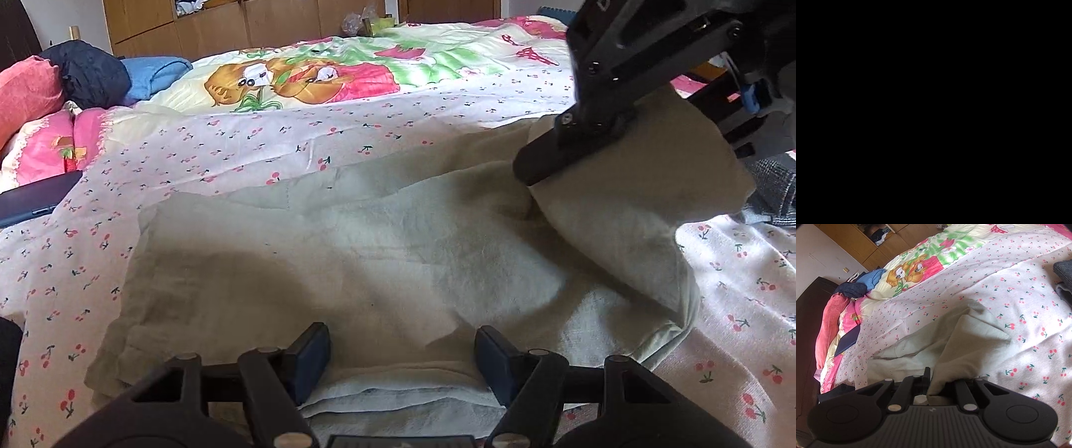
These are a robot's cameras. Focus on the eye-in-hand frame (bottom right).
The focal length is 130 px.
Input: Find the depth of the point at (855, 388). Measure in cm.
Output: Approximately 34.7 cm.
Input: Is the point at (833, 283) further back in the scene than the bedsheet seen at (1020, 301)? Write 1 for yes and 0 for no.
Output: 1
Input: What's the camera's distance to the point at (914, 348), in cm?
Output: I'd estimate 24.1 cm.
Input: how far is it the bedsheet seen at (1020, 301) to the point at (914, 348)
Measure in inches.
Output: I'd say 8.7 in.
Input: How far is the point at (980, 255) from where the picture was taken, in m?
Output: Close to 0.339 m.
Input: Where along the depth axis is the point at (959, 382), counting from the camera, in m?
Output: Around 0.087 m.
